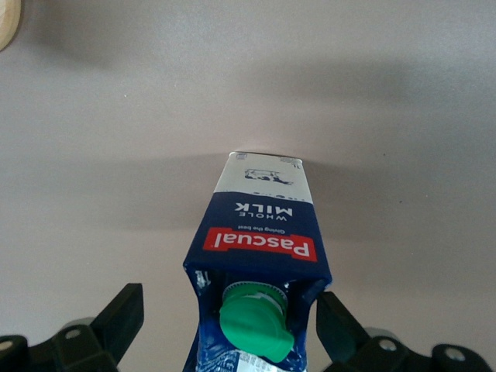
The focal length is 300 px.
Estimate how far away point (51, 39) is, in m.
0.280
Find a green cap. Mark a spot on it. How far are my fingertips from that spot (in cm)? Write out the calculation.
Where the fingertips would meet: pixel (231, 302), depth ≈ 16.4 cm
Green cap: pixel (253, 308), depth ≈ 12.7 cm
Ahead = object depth − fingertip depth = 12.7 − 16.4 = -3.7 cm
Right of the fingertips ≈ 1.2 cm
Down from the fingertips ≈ -1.2 cm
Total distance = √(ahead² + right² + down²) = √((-3.7)² + 1.2² + (-1.2)²) = 4.1 cm
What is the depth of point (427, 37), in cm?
26.2
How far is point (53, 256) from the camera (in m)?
0.377
